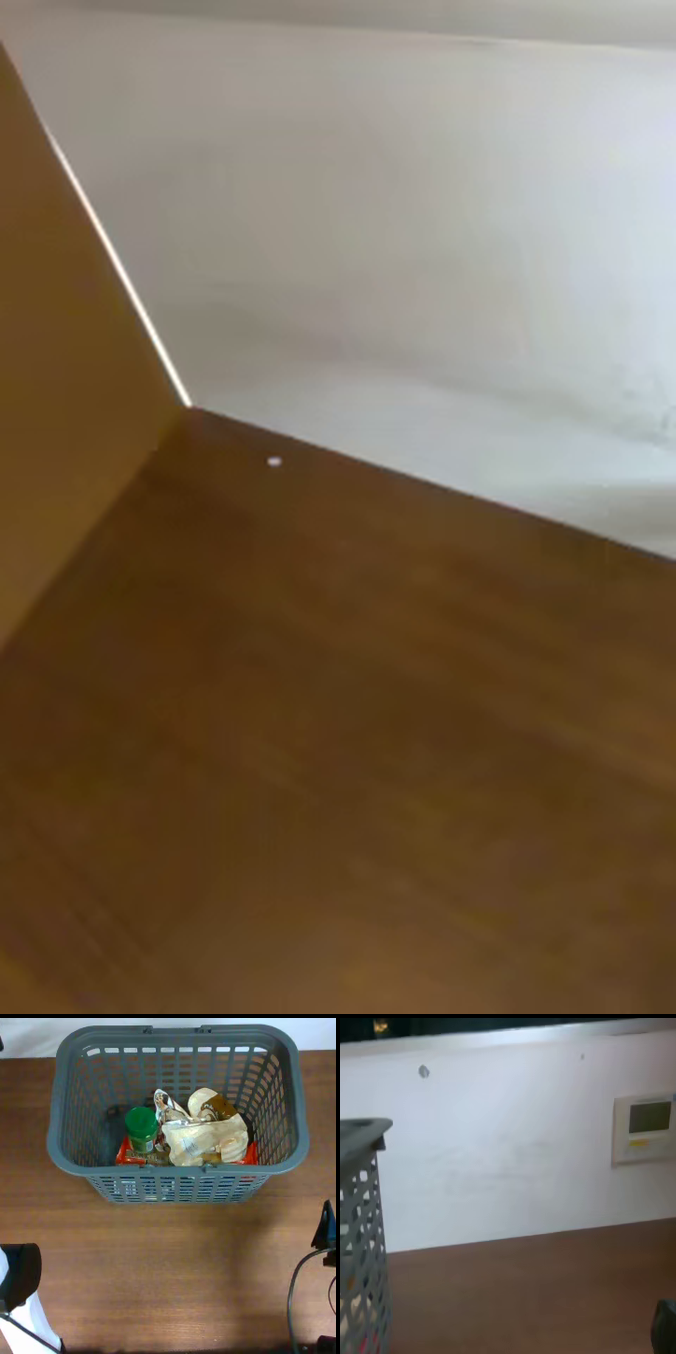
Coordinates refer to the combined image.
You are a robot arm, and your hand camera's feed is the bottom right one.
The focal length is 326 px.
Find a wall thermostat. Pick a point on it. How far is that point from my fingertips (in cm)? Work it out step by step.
Where the fingertips would meet: at (485, 1316), depth ≈ 9.5 cm
Wall thermostat: at (651, 1126), depth ≈ 62.0 cm
Ahead = object depth - fingertip depth = 62.0 - 9.5 = 52.5 cm
Right of the fingertips ≈ 31.8 cm
Down from the fingertips ≈ -17.0 cm
Total distance = √(ahead² + right² + down²) = √(52.5² + 31.8² + (-17.0)²) = 63.7 cm
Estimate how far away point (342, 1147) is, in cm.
21.0
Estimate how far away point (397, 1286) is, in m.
0.539
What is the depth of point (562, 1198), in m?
0.660
